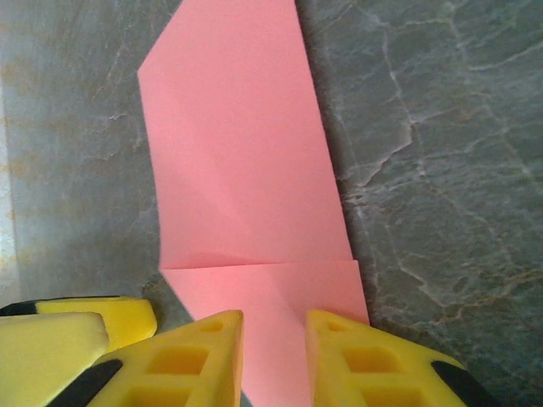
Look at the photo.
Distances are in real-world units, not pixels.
- Compute the norm of the vector from pixel [317, 57] to pixel [324, 287].
- 0.064 meters
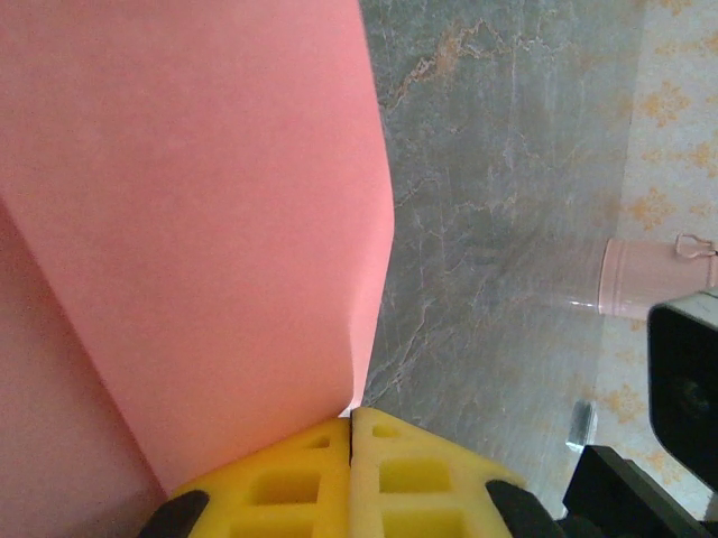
- Compute the norm of the vector from pixel [323, 39] to pixel [278, 231].
- 0.035 meters
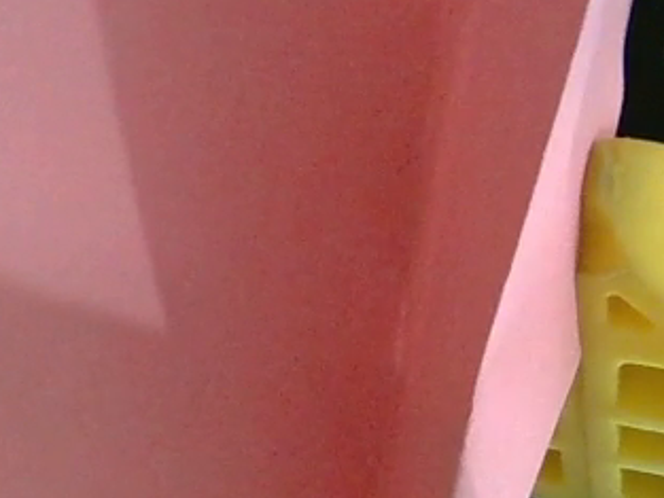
- Compute the norm of the vector from pixel [660, 172] to pixel [616, 460].
- 0.044 meters
